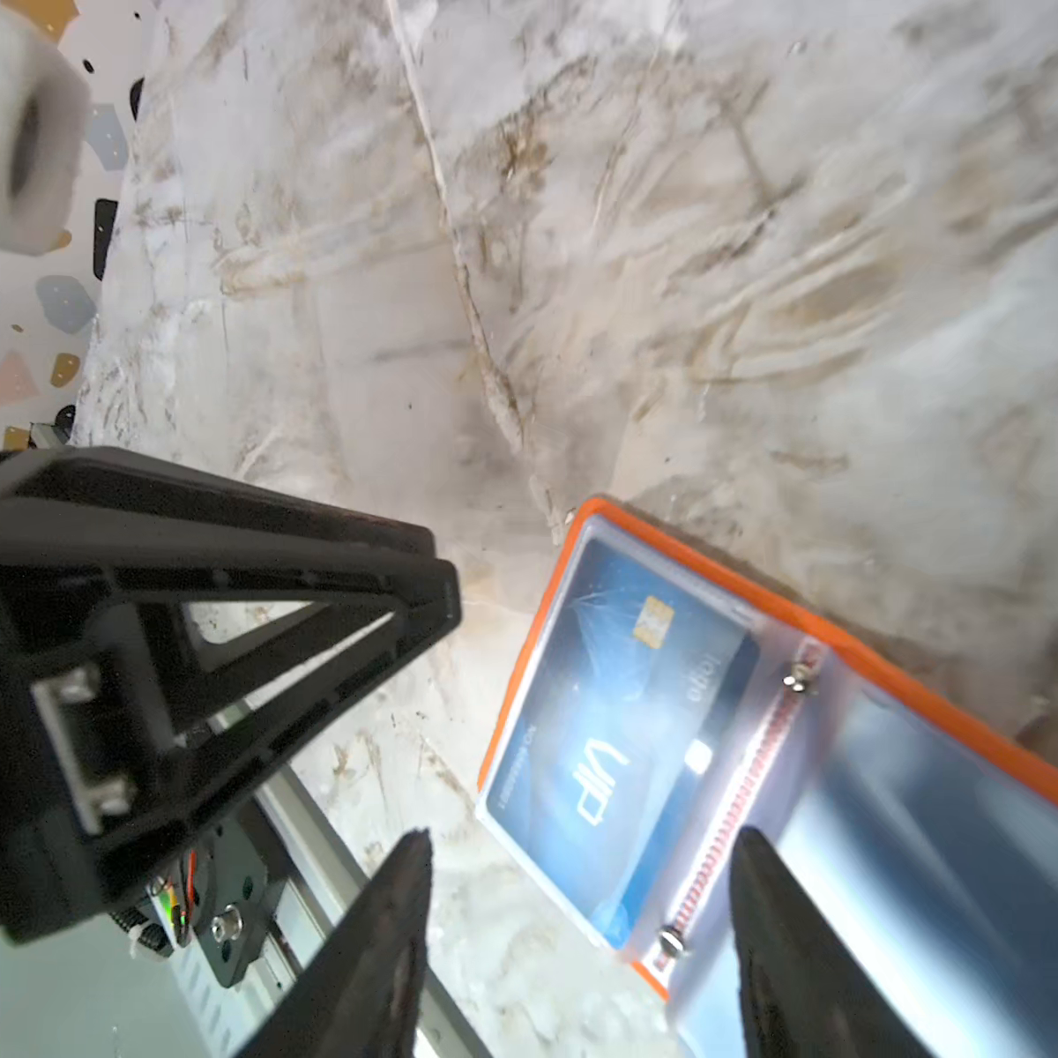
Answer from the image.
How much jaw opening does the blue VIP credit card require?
Looks like 0.054 m.
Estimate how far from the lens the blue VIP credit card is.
0.154 m.
